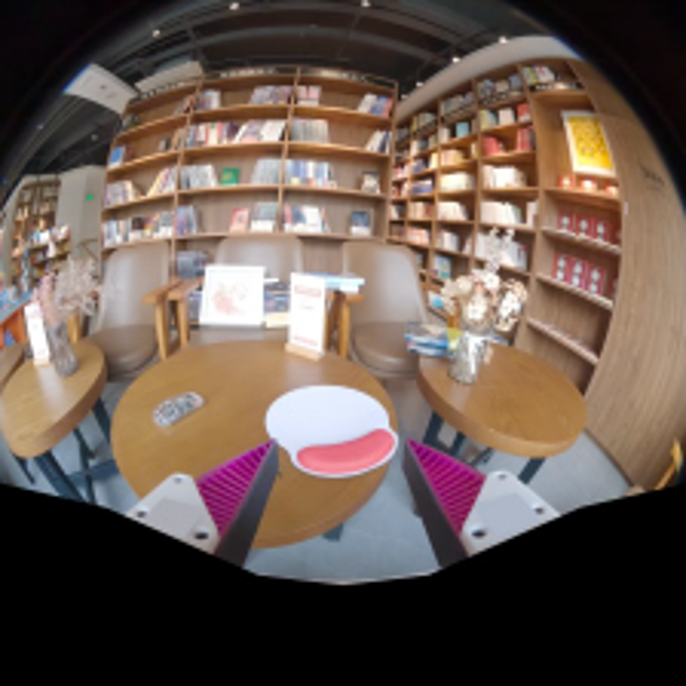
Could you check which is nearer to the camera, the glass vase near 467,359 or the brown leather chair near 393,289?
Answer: The glass vase.
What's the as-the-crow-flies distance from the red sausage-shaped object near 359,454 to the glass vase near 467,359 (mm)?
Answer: 413 mm.
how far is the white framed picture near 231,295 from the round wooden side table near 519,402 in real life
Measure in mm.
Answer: 1197 mm.
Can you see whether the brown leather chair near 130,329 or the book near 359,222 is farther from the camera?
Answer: The book.
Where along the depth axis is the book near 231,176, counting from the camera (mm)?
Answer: 1809 mm.
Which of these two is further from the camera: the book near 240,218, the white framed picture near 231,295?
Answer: The book.
